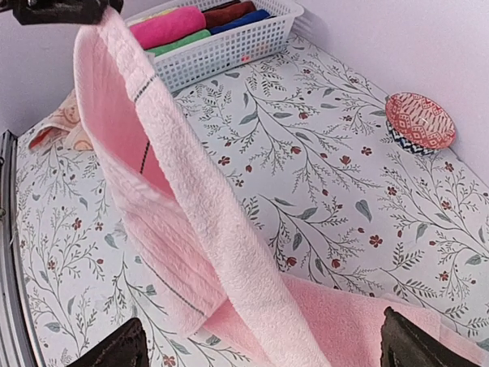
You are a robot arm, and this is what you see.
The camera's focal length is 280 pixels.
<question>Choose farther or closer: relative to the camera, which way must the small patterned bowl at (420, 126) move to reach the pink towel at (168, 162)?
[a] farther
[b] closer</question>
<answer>b</answer>
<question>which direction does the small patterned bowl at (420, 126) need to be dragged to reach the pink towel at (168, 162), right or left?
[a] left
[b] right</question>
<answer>a</answer>
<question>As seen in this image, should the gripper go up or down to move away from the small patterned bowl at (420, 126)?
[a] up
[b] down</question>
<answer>b</answer>
